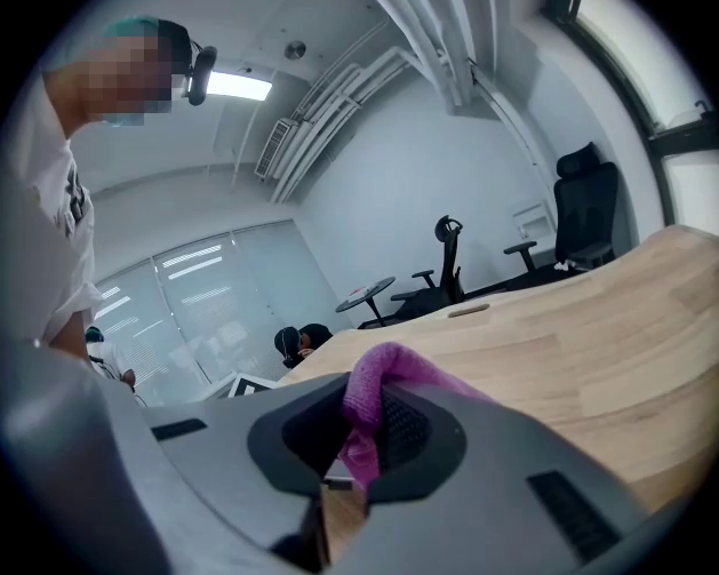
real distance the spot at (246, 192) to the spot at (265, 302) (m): 1.77
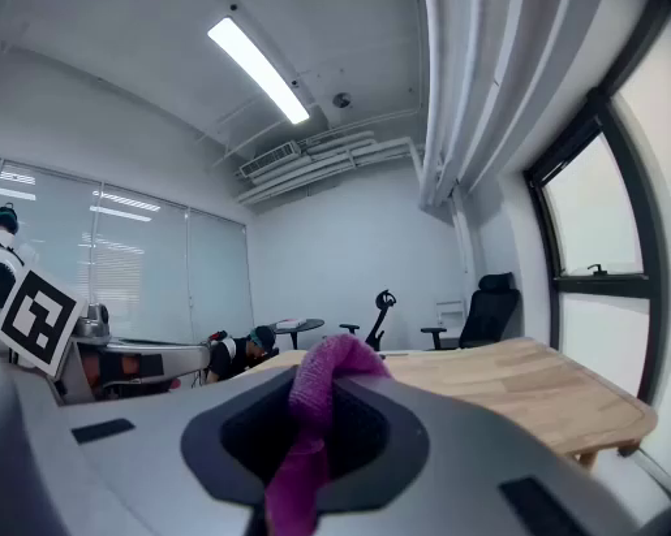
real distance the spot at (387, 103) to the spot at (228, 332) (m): 3.68
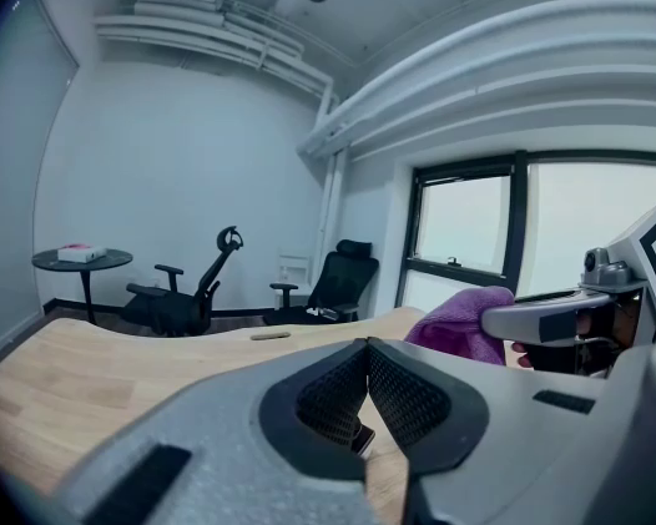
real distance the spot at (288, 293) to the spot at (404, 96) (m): 1.60
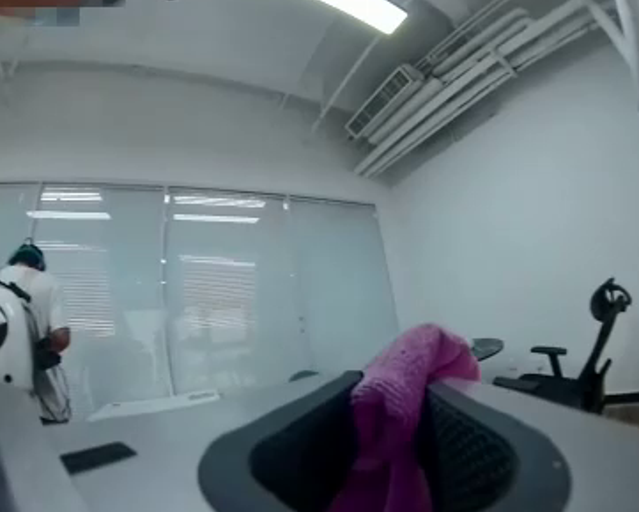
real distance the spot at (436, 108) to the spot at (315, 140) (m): 1.36
